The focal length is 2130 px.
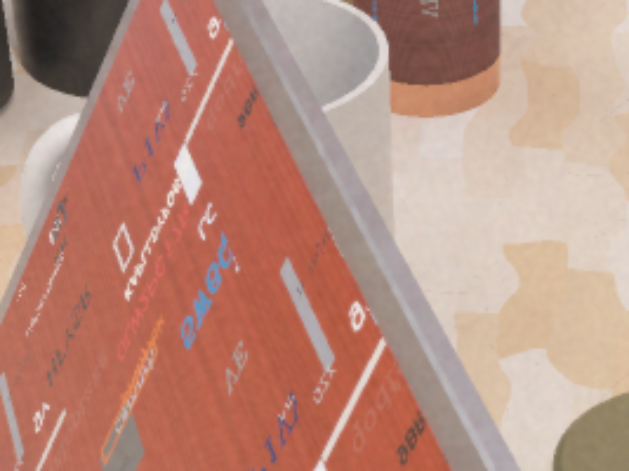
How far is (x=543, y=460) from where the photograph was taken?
2.221 ft

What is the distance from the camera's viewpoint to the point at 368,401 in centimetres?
43.8

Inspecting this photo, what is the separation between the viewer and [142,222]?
1.874ft

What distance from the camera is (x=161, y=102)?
57.8 cm

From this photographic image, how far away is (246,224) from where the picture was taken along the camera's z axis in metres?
0.511

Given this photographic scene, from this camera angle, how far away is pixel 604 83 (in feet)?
2.831
